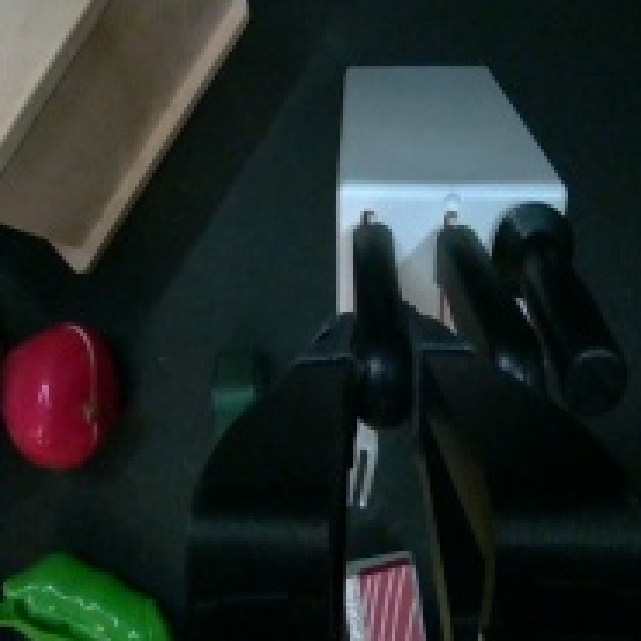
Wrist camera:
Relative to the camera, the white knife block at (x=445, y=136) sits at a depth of twenty-two centimetres.
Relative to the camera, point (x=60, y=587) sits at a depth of thirty centimetres.
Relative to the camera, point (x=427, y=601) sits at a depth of thirty-one centimetres.
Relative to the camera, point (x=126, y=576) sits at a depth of thirty-two centimetres.
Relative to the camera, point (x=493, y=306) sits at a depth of fifteen centimetres.
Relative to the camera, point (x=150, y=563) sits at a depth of thirty-two centimetres.
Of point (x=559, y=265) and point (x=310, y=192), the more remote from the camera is point (x=310, y=192).
